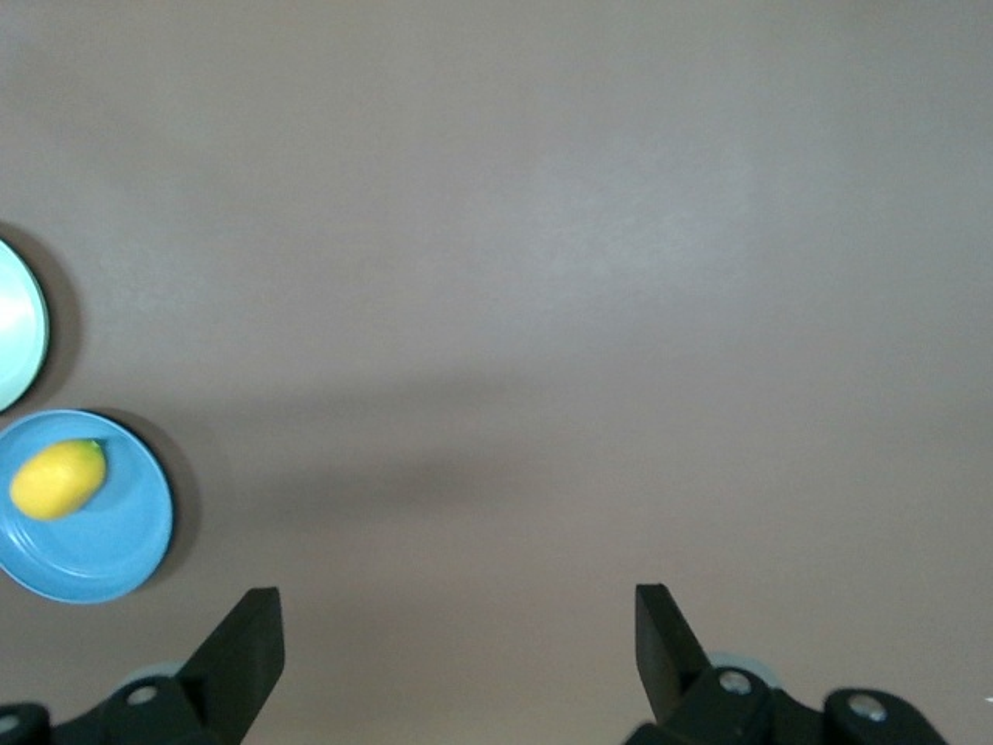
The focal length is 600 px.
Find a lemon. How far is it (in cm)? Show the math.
Pixel: (58, 477)
Edges: (39, 451), (81, 505)
Span in the image = √((81 − 39)² + (505 − 451)²) = 68 px
True span ≈ 6.4 cm
Distance = focal length × true span ÷ span in the image = 600 × 6.4 ÷ 68 = 56.5 cm
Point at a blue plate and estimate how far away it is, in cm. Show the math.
Pixel: (117, 550)
Edges: (87, 412), (87, 602)
Span in the image = 602 − 412 = 190 px
True span ≈ 19.7 cm
Distance = focal length × true span ÷ span in the image = 600 × 19.7 ÷ 190 = 62.2 cm
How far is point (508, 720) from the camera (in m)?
0.624
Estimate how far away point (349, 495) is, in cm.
60.0
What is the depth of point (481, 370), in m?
0.578
